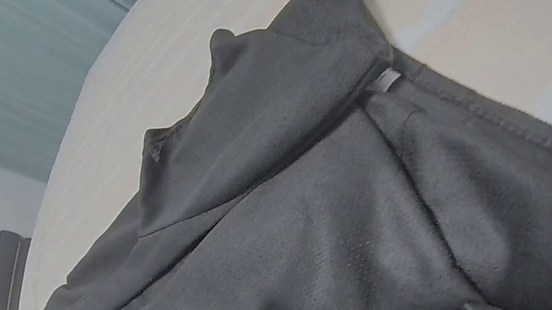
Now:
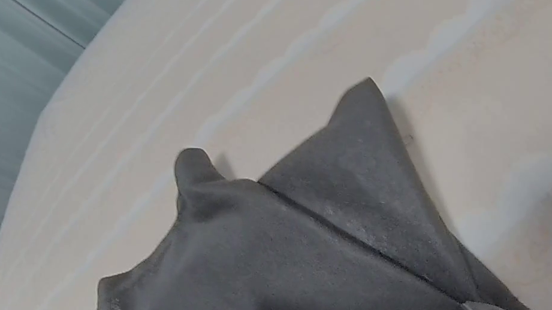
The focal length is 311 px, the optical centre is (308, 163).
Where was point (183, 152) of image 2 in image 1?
[216, 32]
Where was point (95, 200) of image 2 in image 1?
[143, 104]
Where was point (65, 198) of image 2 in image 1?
[115, 117]
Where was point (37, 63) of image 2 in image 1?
[81, 24]
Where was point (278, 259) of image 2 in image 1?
[273, 71]
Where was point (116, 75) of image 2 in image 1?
[161, 17]
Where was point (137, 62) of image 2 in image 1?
[180, 2]
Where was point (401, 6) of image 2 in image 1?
out of view
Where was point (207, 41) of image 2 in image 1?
out of view
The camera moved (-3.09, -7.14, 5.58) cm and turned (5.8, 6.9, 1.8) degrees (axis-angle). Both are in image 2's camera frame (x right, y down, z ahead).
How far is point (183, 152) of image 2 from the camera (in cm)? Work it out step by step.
In image 1: (216, 32)
Lens distortion: too large to triangulate
Depth ≈ 17.0 cm
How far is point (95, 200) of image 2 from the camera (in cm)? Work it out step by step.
In image 1: (143, 104)
Lens distortion: too large to triangulate
Depth ≈ 29.3 cm
